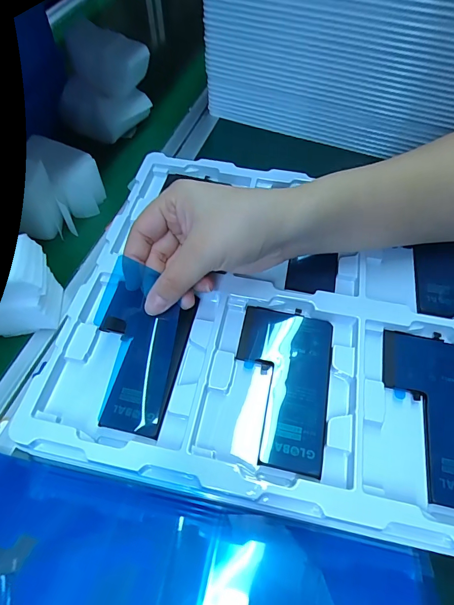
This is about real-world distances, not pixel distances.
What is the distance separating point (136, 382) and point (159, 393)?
0.74 inches

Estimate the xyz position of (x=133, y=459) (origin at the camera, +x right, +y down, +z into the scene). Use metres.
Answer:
(-0.056, 0.093, 0.223)

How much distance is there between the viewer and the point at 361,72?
1.155 ft

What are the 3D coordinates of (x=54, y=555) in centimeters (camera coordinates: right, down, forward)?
(-10.1, 14.8, 22.0)

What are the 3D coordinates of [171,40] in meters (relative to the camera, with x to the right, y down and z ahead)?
(-0.142, -0.673, 0.966)

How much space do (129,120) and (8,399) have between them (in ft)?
1.057

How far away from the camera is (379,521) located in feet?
0.679

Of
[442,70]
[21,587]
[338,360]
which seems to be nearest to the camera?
[21,587]

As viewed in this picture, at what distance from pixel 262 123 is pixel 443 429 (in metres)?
0.374

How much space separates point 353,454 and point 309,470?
0.029 m

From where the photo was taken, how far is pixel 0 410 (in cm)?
27.8

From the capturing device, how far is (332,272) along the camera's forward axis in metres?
0.293

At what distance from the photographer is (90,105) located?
408 mm

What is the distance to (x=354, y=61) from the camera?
1.120ft

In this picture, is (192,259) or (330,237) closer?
(192,259)

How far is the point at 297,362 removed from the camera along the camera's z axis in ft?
0.863

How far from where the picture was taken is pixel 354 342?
27.0cm

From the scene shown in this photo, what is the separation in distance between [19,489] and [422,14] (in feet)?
1.528

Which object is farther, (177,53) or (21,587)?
(177,53)

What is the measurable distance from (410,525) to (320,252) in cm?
18.0

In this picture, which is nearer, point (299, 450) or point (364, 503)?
point (364, 503)

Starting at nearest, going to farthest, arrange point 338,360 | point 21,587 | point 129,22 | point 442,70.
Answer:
1. point 21,587
2. point 338,360
3. point 442,70
4. point 129,22

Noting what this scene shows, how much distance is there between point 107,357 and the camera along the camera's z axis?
26.8cm
